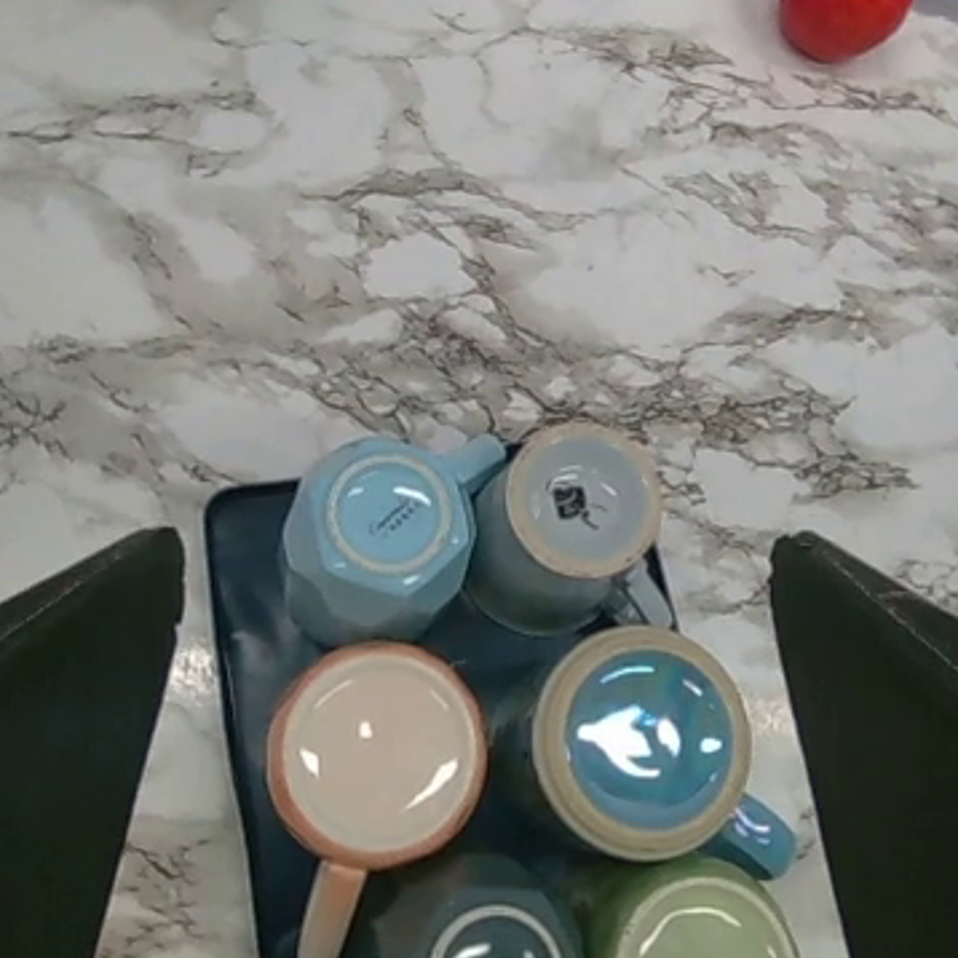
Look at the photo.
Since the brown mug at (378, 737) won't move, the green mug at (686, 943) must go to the left in the image to meet it.
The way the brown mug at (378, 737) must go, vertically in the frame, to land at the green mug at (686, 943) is down.
